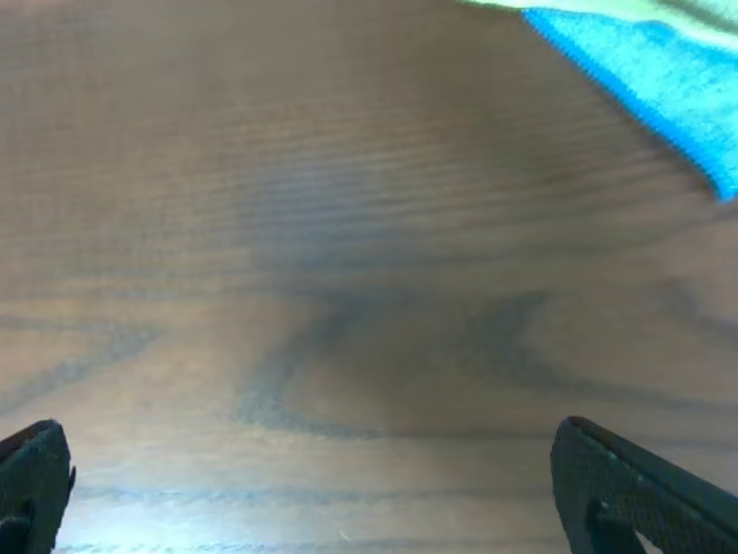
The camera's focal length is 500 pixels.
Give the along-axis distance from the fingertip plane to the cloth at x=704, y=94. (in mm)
About 157mm.

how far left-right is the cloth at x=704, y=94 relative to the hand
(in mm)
It's 174mm to the right.

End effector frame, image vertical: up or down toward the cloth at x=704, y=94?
Up, in the image.

